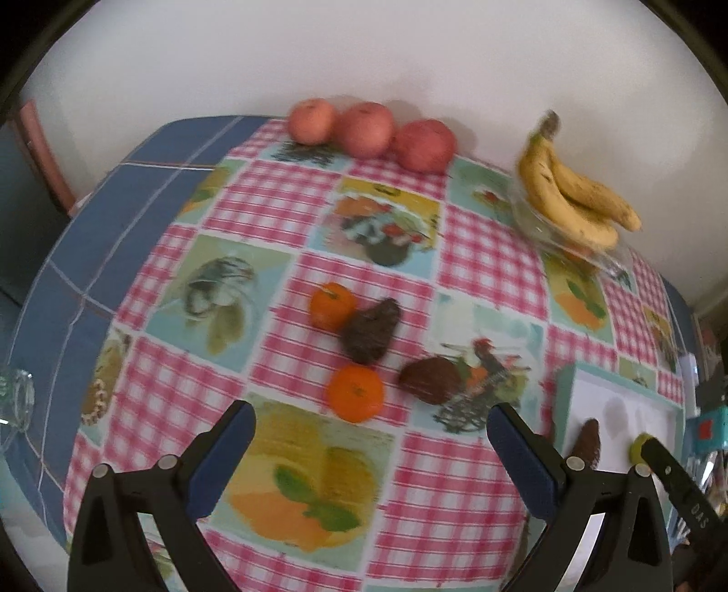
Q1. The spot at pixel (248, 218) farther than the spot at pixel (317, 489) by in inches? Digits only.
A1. 3.3

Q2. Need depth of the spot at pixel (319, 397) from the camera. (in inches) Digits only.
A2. 7.7

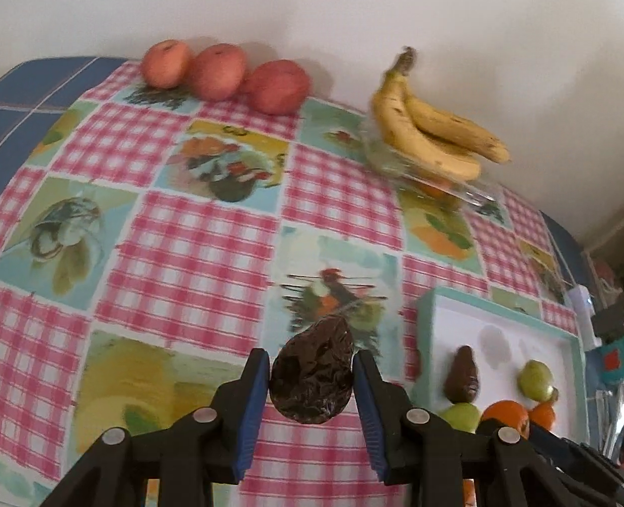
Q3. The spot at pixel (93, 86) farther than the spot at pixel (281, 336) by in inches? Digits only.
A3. 3.2

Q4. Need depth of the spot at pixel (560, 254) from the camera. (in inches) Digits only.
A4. 17.9

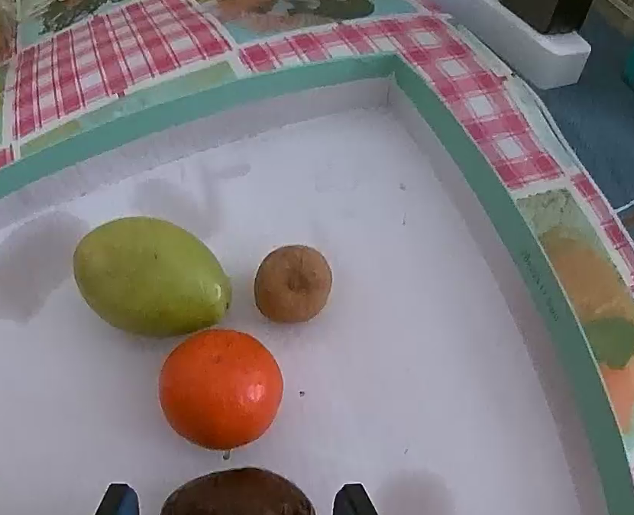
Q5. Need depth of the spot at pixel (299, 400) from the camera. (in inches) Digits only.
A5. 5.8

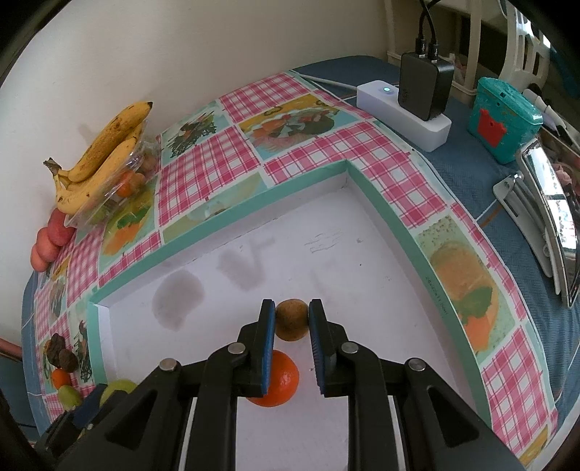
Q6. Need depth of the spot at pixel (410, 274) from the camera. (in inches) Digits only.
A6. 5.2

